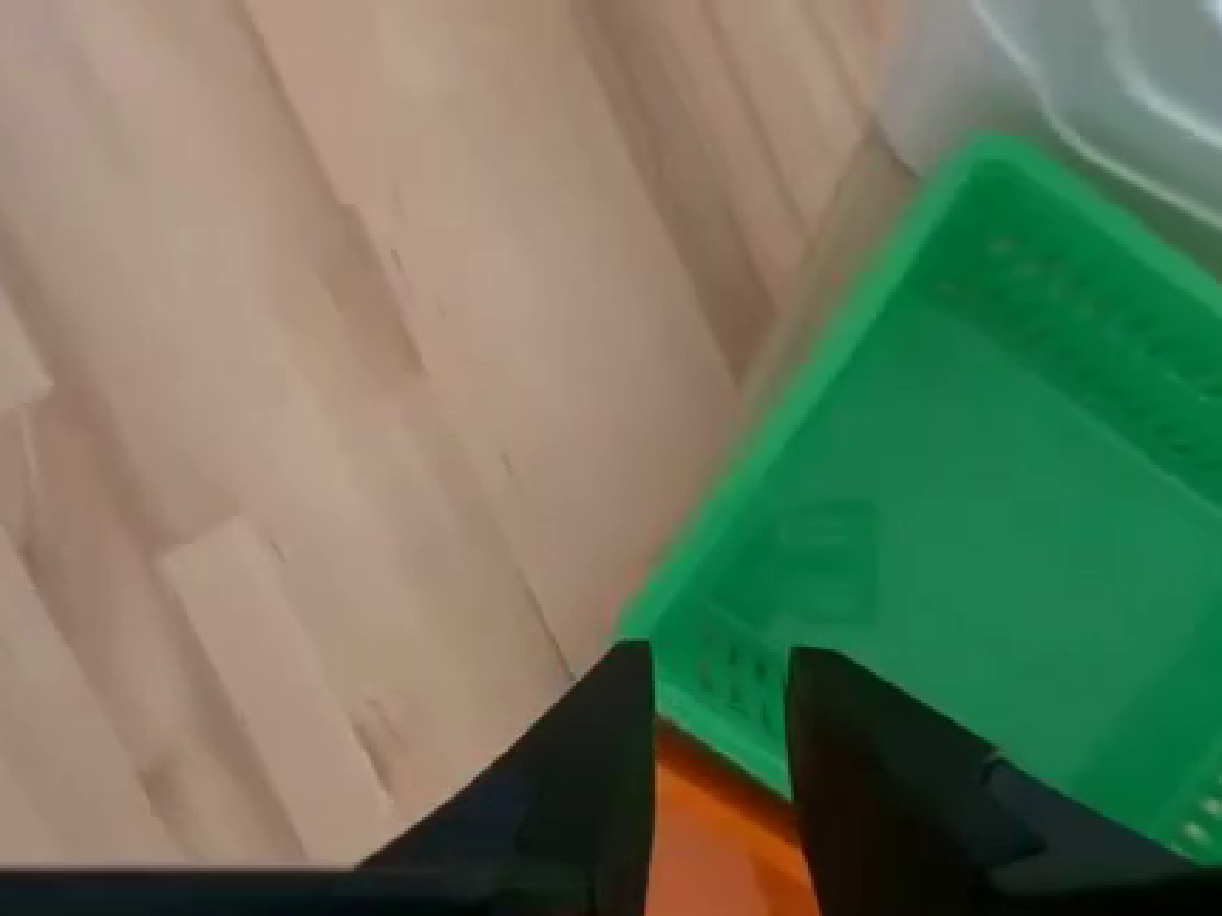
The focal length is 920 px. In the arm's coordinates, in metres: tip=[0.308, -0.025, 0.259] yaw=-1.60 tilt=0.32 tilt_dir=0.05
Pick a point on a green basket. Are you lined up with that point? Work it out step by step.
Green basket: at (1075, 500)
Spot straight below the gripper: (686, 539)
Error right in the picture ≈ 0.087 m
Error up in the picture ≈ 0.020 m
Picture right, in the arm's axes = (cos(yaw), sin(yaw)) = (cos(-1.60), sin(-1.60)) = (-0.029, -1.000)
Picture up, in the arm's axes = (-sin(yaw), cos(yaw)) = (1.000, -0.029)
Move = error right × picture right + error up × picture up = 0.087 × (-0.029, -1.000) + 0.020 × (1.000, -0.029) = (0.017, -0.088) m
New position = tip + move = (0.308, -0.025) + (0.017, -0.088) = (0.325, -0.113) m
Distance to move = √(0.017² + (-0.088)²) = 0.090 m
Lined up (within 0.02 m)? 0.090 ≥ 0.02, so no
